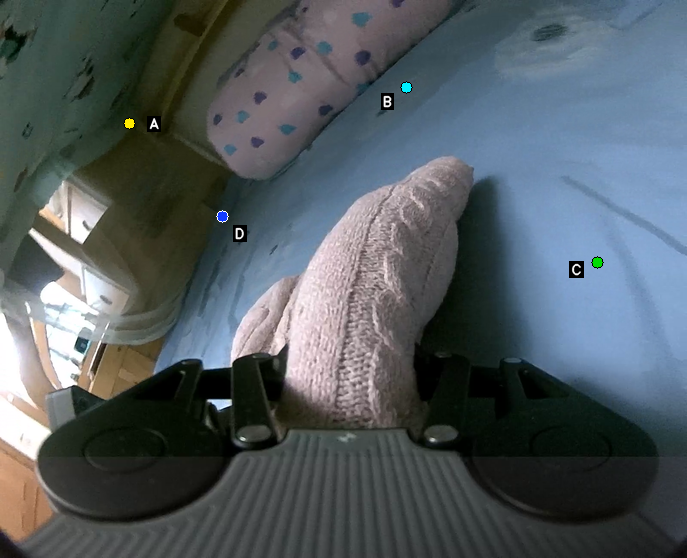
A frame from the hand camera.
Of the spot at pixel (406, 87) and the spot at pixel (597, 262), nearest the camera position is the spot at pixel (597, 262).
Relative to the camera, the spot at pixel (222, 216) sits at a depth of 60.5 inches.
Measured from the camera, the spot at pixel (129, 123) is 51.9 inches away.
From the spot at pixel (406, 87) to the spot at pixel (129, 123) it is 62.4 inches.
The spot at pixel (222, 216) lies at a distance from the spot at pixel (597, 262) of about 64.2 inches.
